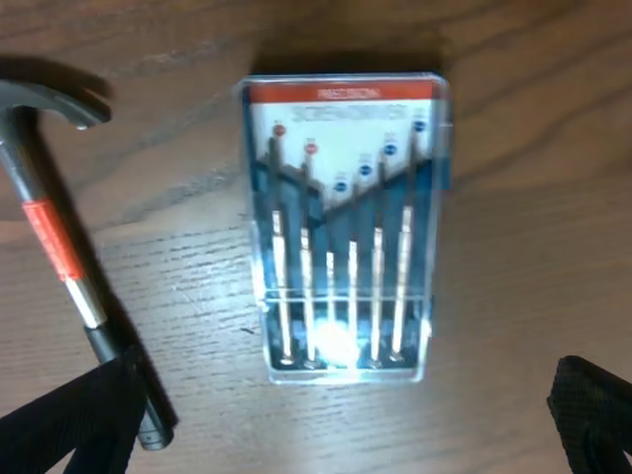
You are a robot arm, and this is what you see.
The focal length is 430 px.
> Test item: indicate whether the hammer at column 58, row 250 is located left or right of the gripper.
It's left for the hammer at column 58, row 250.
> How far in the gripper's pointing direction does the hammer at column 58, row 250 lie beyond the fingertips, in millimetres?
Looks like 76 millimetres.
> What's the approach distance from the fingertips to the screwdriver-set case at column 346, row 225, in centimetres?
Around 8.3 centimetres forward.
